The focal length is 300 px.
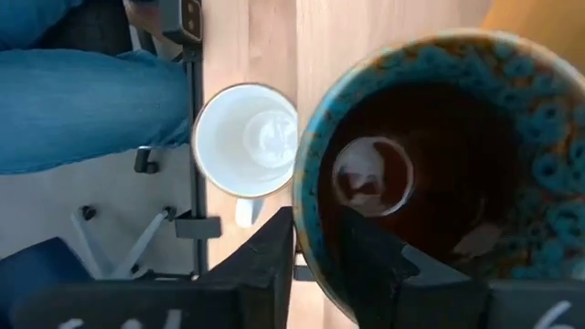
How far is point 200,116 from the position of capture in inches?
9.55

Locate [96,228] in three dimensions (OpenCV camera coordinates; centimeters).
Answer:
(-89.4, 28.7, 135.1)

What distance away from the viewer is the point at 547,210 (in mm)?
88

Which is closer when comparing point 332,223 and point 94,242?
point 332,223

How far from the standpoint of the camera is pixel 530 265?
90 millimetres

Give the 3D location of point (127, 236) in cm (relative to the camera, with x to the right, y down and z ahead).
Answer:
(-74.1, 32.0, 133.5)

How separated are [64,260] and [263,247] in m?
0.98

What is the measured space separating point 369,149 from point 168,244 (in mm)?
1368

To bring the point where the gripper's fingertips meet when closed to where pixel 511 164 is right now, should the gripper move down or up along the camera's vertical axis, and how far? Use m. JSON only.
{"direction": "up", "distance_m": 0.019}

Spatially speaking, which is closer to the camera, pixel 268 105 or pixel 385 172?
pixel 385 172

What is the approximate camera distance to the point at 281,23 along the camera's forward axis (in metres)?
0.34

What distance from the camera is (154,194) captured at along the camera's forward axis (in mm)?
1293

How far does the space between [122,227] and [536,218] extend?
152.0 cm

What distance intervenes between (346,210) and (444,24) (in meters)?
0.16

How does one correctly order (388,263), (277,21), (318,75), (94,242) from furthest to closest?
(94,242)
(277,21)
(318,75)
(388,263)

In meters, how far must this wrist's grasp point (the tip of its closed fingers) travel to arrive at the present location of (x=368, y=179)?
0.05

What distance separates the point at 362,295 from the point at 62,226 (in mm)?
1712

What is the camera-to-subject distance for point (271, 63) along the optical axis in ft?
1.14

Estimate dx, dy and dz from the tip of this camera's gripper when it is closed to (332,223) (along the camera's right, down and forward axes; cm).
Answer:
(0.6, 0.4, 0.8)

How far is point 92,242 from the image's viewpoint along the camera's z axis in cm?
126.9

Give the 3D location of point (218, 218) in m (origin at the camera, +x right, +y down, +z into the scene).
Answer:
(-0.092, 0.067, 0.373)

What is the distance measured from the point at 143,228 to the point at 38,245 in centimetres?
54.8

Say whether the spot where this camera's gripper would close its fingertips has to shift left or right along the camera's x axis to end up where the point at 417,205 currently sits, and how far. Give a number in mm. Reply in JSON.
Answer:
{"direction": "right", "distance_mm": 49}

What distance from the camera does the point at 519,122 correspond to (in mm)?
90

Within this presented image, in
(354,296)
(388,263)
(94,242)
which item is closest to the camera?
(388,263)

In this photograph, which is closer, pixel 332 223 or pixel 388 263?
pixel 388 263

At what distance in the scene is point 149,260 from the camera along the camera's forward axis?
1345 millimetres
